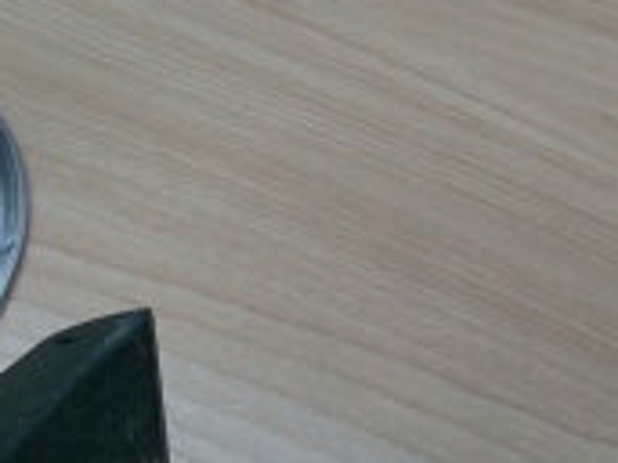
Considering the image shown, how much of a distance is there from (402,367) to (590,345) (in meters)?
0.043

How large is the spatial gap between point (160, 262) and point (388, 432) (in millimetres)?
65

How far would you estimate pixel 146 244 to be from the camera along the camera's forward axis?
0.186 m

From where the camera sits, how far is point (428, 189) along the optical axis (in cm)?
19.6

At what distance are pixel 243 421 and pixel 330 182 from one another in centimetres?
6.6

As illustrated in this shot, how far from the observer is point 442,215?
19.1 centimetres

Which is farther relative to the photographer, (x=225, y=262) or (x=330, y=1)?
(x=330, y=1)

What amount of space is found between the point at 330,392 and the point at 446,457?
0.027 m

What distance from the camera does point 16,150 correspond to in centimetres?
20.2

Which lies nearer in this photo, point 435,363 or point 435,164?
point 435,363

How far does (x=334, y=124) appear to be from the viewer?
8.27 inches

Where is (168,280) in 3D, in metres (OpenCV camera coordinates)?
(-0.030, 0.011, 0.180)

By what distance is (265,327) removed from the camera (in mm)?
172

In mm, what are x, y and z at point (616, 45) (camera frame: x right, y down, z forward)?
(93, -57, 232)

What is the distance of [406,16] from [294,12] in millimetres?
33

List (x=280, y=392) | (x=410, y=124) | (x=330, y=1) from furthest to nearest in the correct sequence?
(x=330, y=1) > (x=410, y=124) > (x=280, y=392)

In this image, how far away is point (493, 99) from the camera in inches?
8.51

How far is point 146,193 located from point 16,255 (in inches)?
1.24

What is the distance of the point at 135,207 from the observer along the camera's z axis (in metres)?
0.193

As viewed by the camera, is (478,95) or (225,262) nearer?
(225,262)

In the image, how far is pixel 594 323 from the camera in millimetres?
171

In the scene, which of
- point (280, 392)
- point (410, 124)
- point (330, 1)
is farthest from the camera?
point (330, 1)

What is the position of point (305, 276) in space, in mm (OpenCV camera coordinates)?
(0, 10, 180)
